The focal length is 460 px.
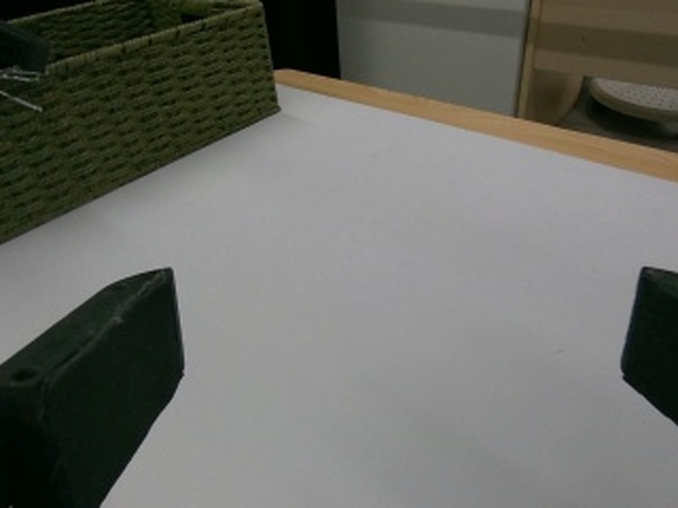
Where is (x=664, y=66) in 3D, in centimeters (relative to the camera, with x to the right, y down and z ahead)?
(86.9, -50.1, 118.1)

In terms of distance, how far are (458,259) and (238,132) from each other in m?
0.325

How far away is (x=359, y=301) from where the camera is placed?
301mm

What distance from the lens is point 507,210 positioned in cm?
35.9

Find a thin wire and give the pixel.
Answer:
(9,77)

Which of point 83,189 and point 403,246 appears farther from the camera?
point 83,189

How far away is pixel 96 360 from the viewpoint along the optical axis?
65 mm

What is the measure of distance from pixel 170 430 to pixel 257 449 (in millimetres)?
50

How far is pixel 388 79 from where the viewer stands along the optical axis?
1.710 metres

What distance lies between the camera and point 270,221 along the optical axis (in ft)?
1.260

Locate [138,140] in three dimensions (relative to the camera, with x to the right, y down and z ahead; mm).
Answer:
(-194, -110, 454)

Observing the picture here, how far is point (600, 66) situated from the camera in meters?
1.286

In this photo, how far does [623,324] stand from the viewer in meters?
0.260

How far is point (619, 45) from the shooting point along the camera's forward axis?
122.6cm

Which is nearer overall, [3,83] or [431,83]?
[3,83]

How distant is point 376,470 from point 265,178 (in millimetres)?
299

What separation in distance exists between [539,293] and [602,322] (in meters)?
0.040

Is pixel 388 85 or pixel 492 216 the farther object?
pixel 388 85
